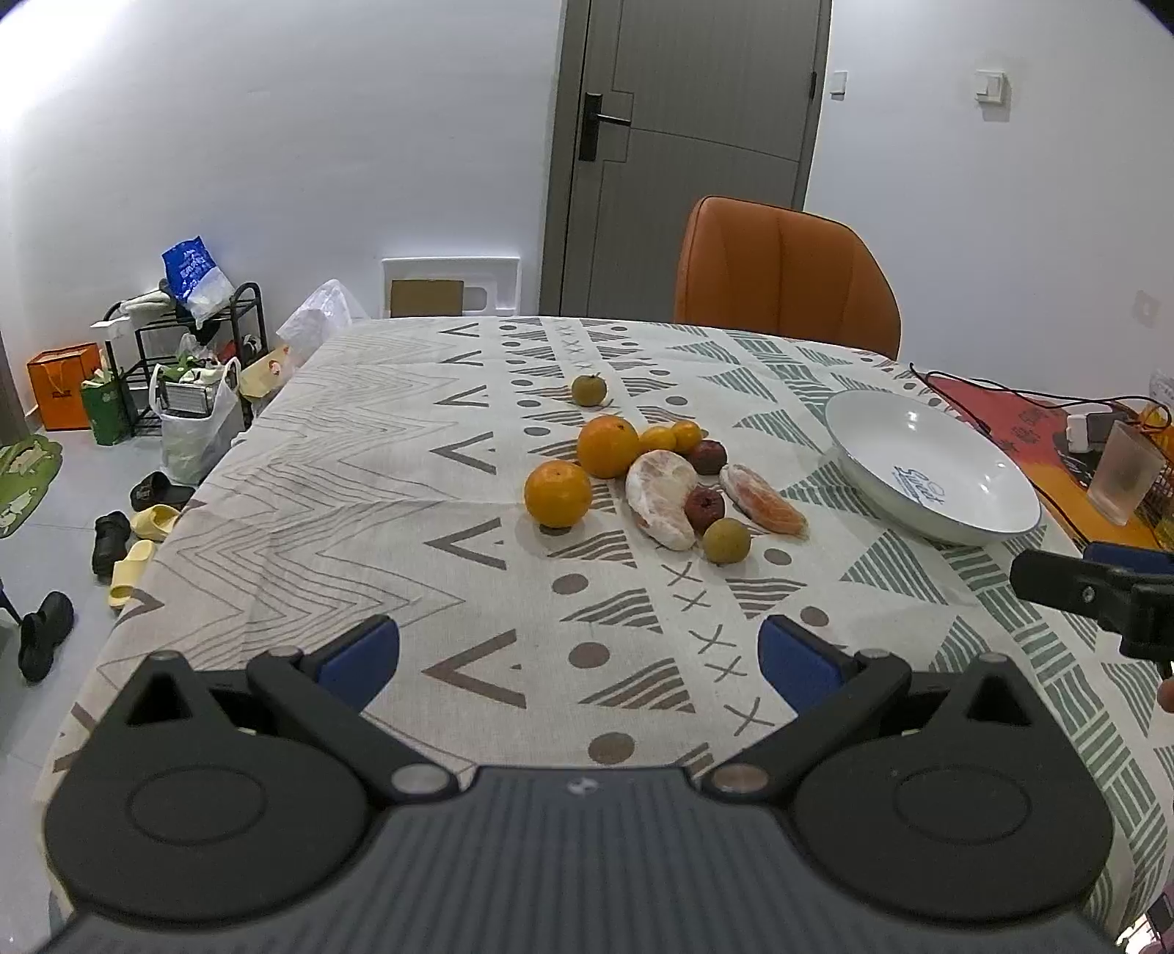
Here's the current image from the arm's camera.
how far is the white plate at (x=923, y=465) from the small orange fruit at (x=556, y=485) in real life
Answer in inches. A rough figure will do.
13
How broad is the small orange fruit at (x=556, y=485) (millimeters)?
37
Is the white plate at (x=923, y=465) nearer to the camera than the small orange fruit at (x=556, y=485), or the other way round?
small orange fruit
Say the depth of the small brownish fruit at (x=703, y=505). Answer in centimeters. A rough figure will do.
32
